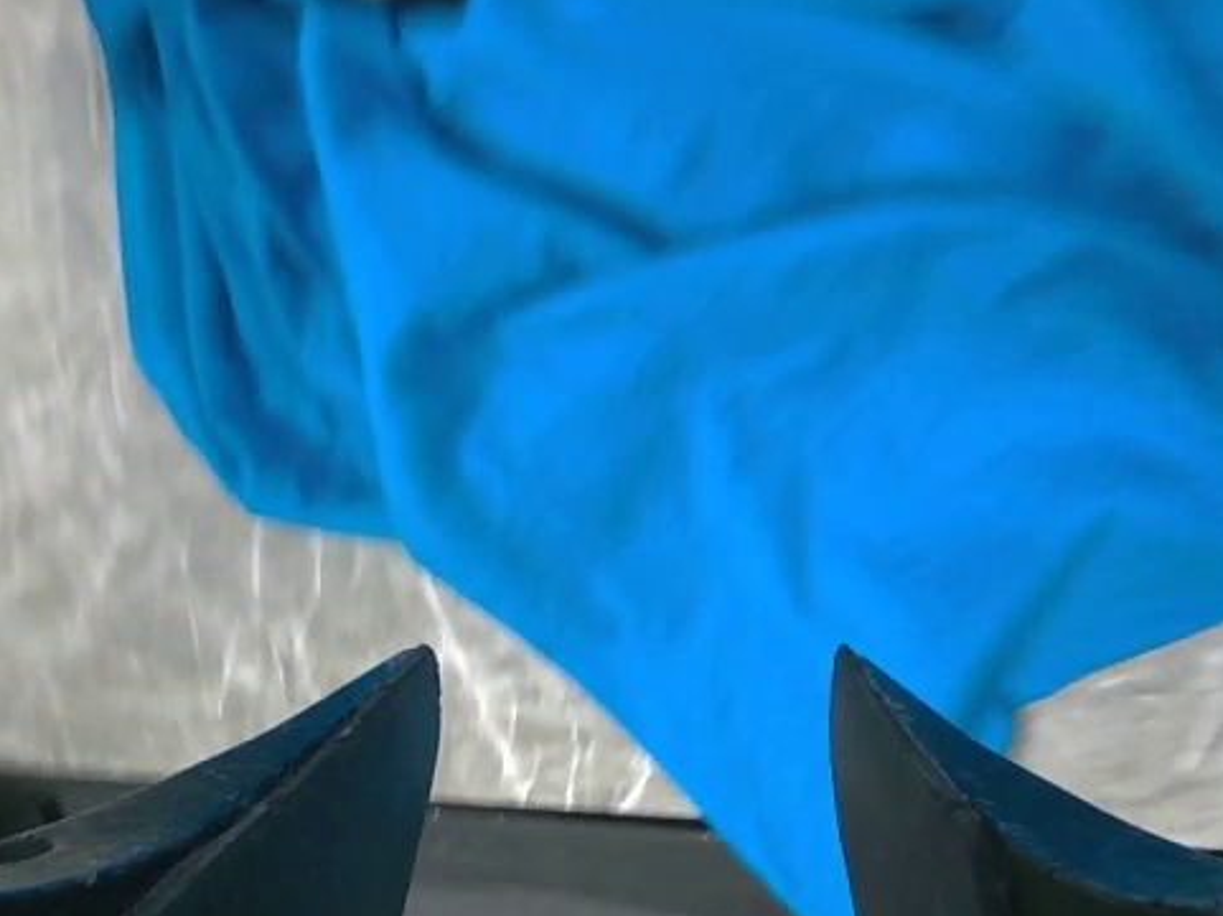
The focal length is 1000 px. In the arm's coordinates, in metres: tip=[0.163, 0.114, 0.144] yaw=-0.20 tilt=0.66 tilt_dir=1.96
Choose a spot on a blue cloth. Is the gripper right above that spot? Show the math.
Blue cloth: at (964, 314)
Where the gripper would land: (856, 463)
Offset right in the picture ~ 0.025 m
Offset up in the picture ~ 0.041 m
Picture right, in the arm's axes = (cos(yaw), sin(yaw)) = (cos(-0.20), sin(-0.20)) = (0.980, -0.199)
Picture up, in the arm's axes = (-sin(yaw), cos(yaw)) = (0.199, 0.980)
Move = offset right * picture right + offset up * picture up = 0.025 * (0.980, -0.199) + 0.041 * (0.199, 0.980) = (0.033, 0.035) m
Target = tip + move = (0.163, 0.114) + (0.033, 0.035) = (0.196, 0.149) m
Length of the move = sqrt(0.033**2 + 0.035**2) = 0.048 m
Lined up (within 0.02 m)? 0.048 >= 0.02, so no
